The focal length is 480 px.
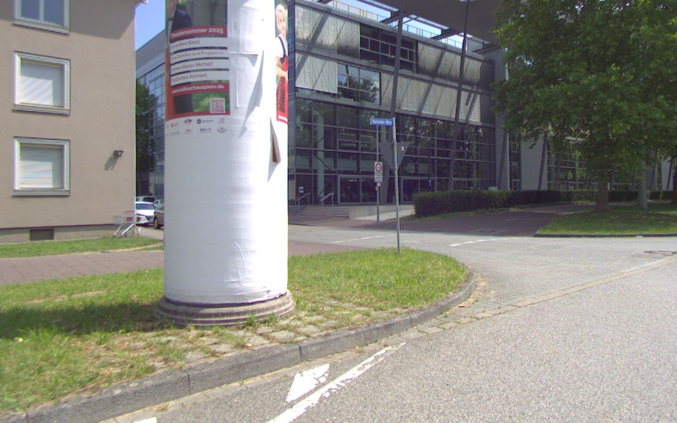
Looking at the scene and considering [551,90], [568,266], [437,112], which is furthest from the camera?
[437,112]

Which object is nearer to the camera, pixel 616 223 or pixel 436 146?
pixel 616 223

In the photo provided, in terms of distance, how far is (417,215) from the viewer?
29322mm

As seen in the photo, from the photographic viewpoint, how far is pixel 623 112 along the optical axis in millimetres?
20759

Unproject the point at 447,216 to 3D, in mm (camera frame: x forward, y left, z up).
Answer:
(28962, -6594, -276)

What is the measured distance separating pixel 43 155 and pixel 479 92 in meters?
45.4

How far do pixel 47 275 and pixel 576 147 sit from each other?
22444 mm

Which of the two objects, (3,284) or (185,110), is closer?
(185,110)

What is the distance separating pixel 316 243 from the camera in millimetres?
17001

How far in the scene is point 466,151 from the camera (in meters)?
51.9

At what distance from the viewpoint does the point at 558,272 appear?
9.05 m

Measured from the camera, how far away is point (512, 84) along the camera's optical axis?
101ft

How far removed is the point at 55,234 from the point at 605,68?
26.9 metres

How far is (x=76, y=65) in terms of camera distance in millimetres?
18593

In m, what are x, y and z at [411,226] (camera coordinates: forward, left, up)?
(24.87, -3.79, -0.74)

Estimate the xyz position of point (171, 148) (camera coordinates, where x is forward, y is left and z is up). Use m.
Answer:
(5.17, 1.80, 0.66)

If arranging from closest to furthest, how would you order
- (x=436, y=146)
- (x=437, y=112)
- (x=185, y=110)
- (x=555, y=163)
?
1. (x=185, y=110)
2. (x=437, y=112)
3. (x=436, y=146)
4. (x=555, y=163)

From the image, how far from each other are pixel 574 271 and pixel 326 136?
54870 millimetres

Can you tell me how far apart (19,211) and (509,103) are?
2518 cm

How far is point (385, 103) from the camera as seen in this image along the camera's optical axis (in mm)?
43848

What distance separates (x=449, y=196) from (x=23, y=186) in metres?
23.0

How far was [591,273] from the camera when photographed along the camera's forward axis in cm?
879

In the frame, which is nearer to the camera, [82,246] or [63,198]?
[82,246]
